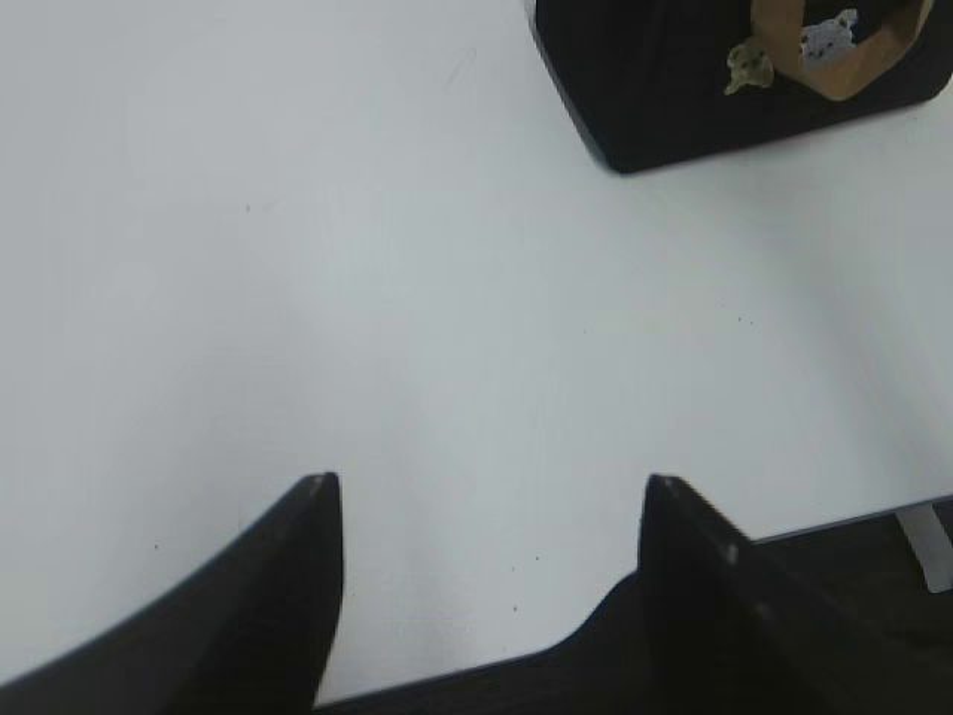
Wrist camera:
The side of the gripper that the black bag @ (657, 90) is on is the right.
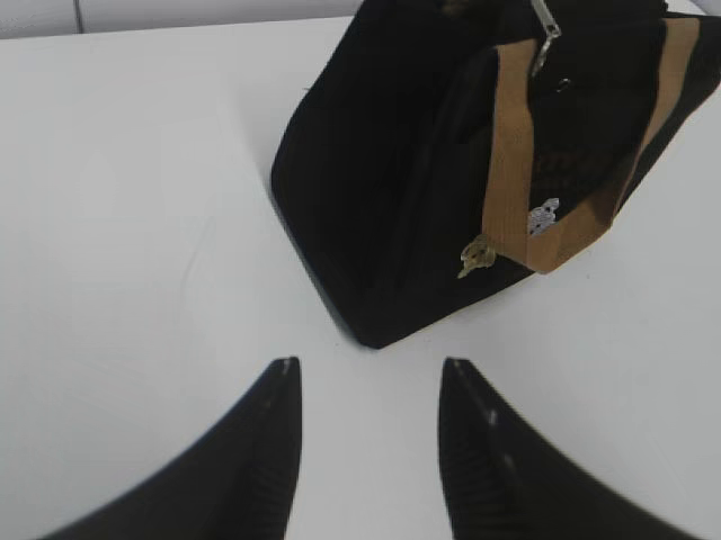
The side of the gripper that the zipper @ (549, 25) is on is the right.
